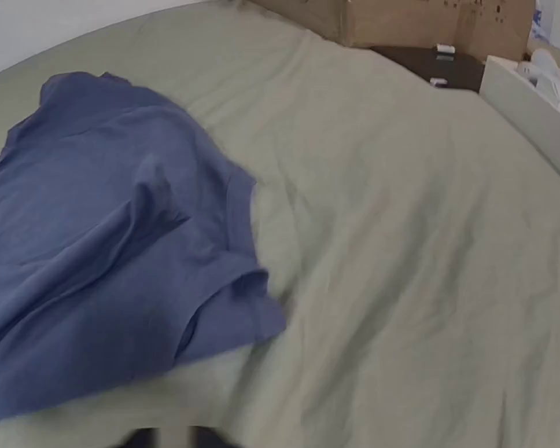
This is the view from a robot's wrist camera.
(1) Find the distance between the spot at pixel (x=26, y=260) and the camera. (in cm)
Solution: 20.0 cm.
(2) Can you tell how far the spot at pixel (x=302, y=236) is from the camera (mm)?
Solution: Somewhere near 230 mm.
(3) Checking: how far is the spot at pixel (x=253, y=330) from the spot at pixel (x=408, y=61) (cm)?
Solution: Somewhere around 51.2 cm.
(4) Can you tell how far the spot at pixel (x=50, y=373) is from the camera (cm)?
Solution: Around 14.2 cm.
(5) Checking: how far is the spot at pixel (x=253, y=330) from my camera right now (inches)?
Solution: Roughly 7.0 in from the viewpoint.
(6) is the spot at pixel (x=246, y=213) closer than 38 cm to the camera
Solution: yes
